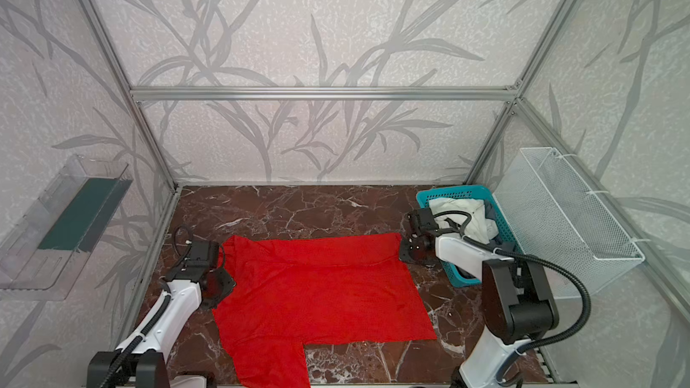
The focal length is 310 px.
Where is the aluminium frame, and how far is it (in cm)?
(136, 94), 96.4 cm
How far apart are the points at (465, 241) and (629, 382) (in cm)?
46.4
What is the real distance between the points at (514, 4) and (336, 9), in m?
0.462
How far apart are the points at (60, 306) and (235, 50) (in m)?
0.797
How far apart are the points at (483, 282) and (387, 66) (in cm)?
68.9
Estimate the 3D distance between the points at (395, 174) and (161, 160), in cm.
90.5
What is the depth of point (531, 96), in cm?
95.1
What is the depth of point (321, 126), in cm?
110.0
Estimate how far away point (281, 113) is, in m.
1.056
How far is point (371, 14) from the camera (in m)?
0.830
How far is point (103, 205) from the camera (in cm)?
68.0
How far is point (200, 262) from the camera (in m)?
0.688
